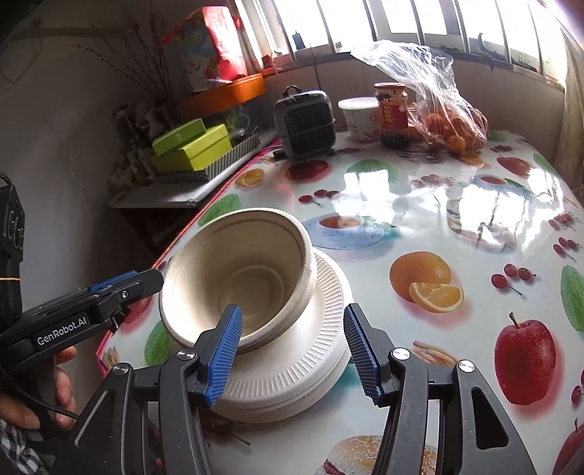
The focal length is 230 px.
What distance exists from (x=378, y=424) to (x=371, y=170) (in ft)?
1.179

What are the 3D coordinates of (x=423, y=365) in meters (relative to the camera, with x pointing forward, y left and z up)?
(0.064, -0.047, -0.045)

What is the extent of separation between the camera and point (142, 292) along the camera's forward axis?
13.3cm

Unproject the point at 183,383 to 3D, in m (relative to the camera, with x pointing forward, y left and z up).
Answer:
(0.058, 0.035, -0.046)

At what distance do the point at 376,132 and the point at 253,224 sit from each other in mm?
393

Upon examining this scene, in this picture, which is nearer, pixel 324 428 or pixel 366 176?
pixel 324 428

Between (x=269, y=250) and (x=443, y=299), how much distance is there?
0.166 meters

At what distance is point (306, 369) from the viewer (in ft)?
0.472

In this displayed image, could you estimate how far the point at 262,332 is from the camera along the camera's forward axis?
12.4 cm

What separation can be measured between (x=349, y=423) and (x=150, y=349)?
0.231 meters

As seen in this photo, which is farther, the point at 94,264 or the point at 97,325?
the point at 94,264

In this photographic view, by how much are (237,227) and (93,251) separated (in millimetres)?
1012

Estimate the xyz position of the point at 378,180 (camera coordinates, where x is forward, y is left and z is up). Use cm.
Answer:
(34.1, -13.5, 9.0)

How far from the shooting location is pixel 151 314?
260 millimetres

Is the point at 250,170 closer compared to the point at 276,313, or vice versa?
the point at 276,313

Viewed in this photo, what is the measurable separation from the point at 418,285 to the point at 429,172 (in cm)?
22.9

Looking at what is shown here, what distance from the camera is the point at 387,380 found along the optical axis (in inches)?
2.55

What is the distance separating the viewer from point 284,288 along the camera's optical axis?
19.2 cm

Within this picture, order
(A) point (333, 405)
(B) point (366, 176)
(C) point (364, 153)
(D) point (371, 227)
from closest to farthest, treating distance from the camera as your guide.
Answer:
(A) point (333, 405) < (D) point (371, 227) < (B) point (366, 176) < (C) point (364, 153)

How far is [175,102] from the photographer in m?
0.760

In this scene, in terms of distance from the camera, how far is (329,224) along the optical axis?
294 mm

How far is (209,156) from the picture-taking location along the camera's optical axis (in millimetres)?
570

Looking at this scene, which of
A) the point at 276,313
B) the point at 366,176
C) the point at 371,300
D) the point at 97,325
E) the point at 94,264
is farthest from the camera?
the point at 94,264
